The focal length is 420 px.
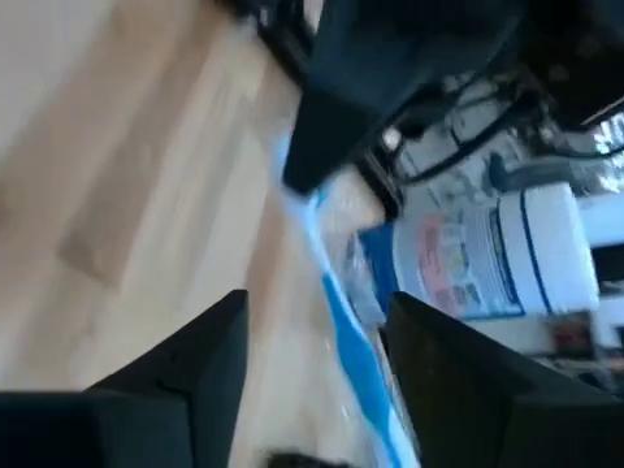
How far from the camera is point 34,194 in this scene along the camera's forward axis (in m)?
0.199

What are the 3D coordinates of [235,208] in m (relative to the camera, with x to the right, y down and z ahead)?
(-0.060, -0.020, 0.327)

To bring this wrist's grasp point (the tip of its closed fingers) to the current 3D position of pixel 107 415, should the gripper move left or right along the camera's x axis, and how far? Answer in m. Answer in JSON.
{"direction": "left", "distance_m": 0.019}

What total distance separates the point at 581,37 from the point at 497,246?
21.4 centimetres

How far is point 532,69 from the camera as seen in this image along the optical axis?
0.180 m

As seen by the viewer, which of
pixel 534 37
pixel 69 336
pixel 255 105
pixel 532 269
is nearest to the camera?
pixel 534 37

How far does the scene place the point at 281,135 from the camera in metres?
0.407

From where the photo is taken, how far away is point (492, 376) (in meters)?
0.066

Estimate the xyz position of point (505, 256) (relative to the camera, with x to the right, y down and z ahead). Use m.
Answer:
(0.151, 0.018, 0.344)

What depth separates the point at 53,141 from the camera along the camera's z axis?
0.697 feet

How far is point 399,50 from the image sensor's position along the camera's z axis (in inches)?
5.37

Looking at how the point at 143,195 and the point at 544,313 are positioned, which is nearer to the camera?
the point at 143,195

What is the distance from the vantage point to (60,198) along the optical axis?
0.688 ft

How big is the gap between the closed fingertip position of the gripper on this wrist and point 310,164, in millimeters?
52

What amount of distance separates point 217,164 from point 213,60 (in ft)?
0.300

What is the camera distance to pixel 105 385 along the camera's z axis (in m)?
0.060

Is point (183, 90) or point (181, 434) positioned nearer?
point (181, 434)

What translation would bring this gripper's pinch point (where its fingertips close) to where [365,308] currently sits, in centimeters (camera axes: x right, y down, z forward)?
(5.0, 5.4, 30.7)

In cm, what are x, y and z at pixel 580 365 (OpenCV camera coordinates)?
(195.4, 96.5, 322.0)

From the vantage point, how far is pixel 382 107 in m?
0.137

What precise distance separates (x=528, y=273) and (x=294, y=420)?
21.6 cm

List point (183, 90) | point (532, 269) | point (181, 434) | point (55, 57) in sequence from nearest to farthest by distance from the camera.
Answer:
1. point (181, 434)
2. point (55, 57)
3. point (183, 90)
4. point (532, 269)

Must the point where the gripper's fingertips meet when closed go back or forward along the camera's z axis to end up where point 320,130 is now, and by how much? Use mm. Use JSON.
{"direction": "forward", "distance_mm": 30}

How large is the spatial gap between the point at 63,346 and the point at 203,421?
171 mm

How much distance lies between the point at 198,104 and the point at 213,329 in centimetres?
27.1

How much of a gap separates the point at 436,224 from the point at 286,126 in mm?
170

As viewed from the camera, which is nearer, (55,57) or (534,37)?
(534,37)
